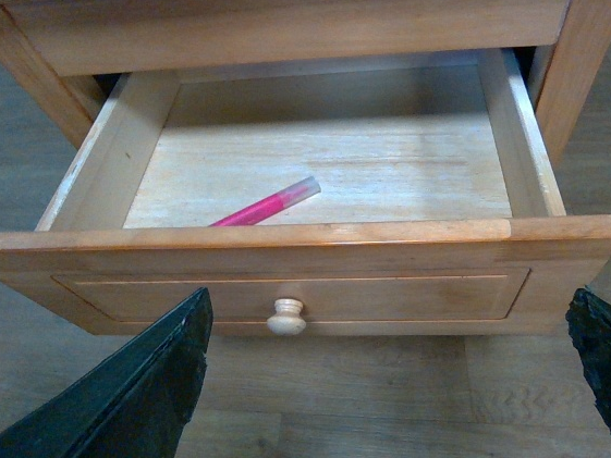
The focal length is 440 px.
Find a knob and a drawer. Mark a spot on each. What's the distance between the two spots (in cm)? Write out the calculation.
Knob: at (286, 316), depth: about 26.9 cm
Drawer: at (326, 232), depth: about 22.4 cm
Difference in the image plane: about 6.1 cm
Depth difference = 26.9 - 22.4 = 4.5 cm
Total distance = sqrt(difference in the image plane^2 + depth difference^2) = sqrt(6.1^2 + 4.5^2) = 7.6 cm
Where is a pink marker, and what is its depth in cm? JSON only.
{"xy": [267, 205], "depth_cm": 36.3}
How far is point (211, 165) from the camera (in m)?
0.407
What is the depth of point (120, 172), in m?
0.368
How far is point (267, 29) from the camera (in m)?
0.292
